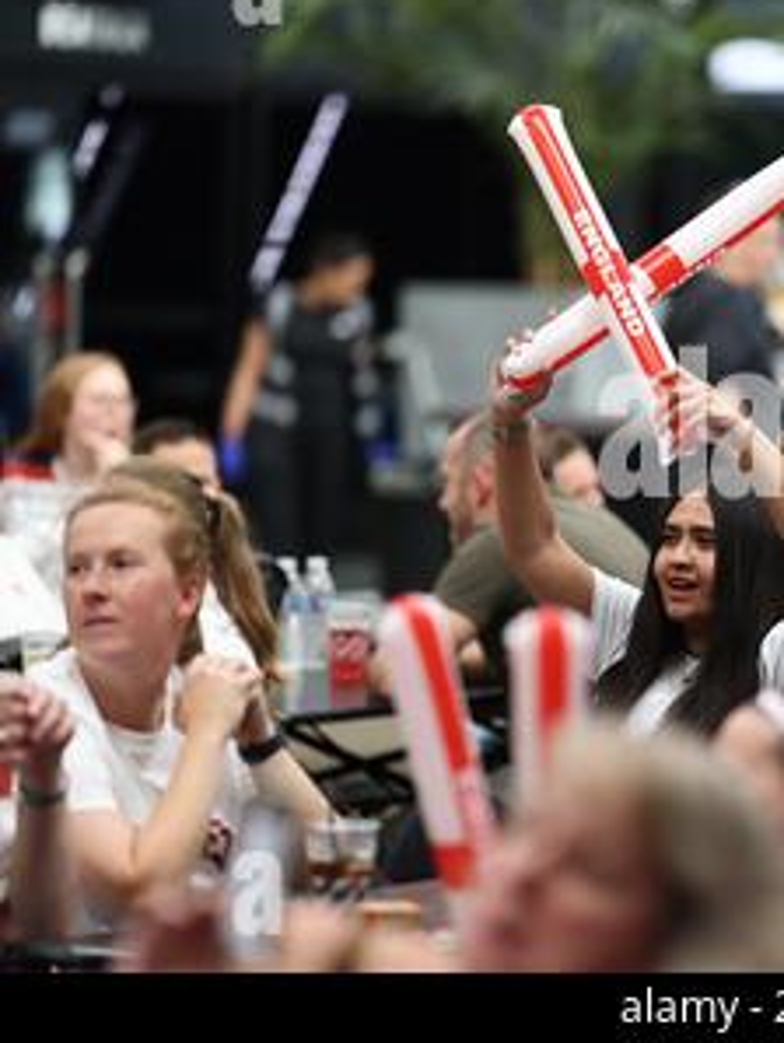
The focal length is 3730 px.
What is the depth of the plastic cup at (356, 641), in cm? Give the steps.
Edge pixels: (358, 594), (344, 688)
Physical size ~ 21.7 cm
Size in the image = sqrt((358 - 344)**2 + (688 - 594)**2) = 95 px
Depth = focal length * physical size / size in the image = 3730 * 21.7 / 95 = 852.0 cm
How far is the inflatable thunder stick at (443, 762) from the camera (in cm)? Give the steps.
Edge pixels: (404, 594), (469, 886)
Physical size ~ 31.2 cm
Size in the image = sqrt((469 - 404)**2 + (886 - 594)**2) = 299 px
Depth = focal length * physical size / size in the image = 3730 * 31.2 / 299 = 389.2 cm
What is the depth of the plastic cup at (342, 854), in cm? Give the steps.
Edge pixels: (341, 817), (341, 899)
Physical size ~ 10.7 cm
Size in the image = 899 - 817 = 82 px
Depth = focal length * physical size / size in the image = 3730 * 10.7 / 82 = 486.7 cm
